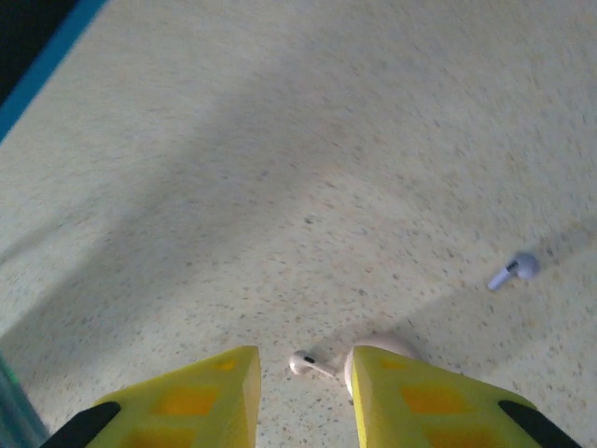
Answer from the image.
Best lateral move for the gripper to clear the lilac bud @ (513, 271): left.
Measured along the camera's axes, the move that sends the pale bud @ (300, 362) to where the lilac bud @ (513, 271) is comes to 134 mm to the right, 66 mm up and 25 mm back.
